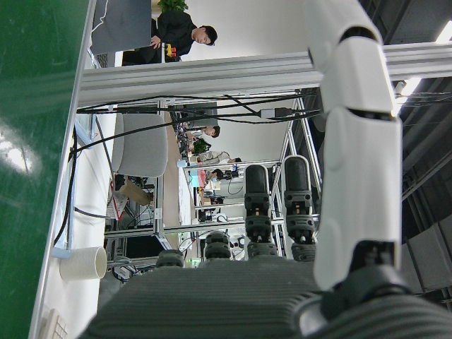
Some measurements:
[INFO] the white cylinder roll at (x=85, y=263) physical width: 7.9 cm
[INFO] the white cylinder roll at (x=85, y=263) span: 12.9 cm
